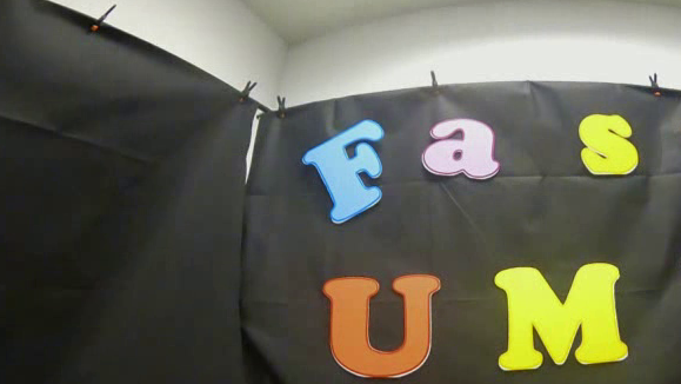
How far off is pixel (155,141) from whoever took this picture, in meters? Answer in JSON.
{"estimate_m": 0.953}
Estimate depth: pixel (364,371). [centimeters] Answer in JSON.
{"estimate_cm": 83.3}
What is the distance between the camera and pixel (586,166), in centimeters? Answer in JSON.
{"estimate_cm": 93.6}
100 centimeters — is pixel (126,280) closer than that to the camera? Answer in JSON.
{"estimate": true}
